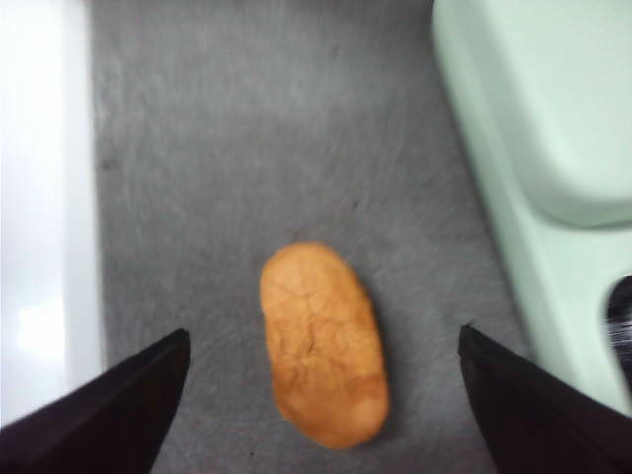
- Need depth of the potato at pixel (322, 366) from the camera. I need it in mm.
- 191 millimeters
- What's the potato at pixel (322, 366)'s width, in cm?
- 5.0 centimeters
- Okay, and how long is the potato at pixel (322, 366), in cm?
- 9.2 centimeters
